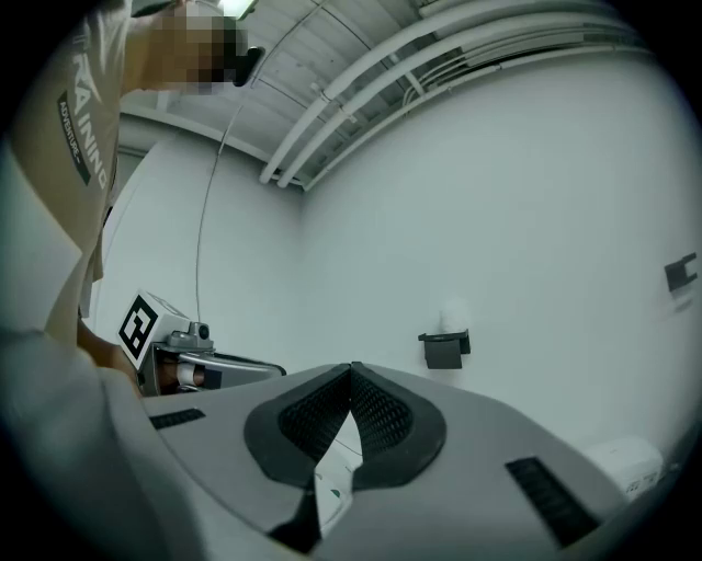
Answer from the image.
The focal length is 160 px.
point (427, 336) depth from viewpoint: 0.557 m
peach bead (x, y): peach bead not found
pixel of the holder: (444, 350)
